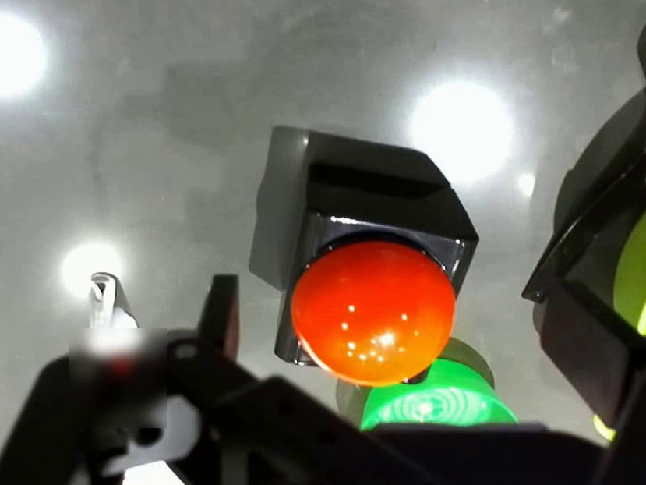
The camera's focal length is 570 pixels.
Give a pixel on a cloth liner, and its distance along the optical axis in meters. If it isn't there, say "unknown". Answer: unknown
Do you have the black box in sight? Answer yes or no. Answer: yes
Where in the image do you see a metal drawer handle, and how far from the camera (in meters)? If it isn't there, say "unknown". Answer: unknown
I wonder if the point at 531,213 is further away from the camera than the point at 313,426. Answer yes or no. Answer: yes
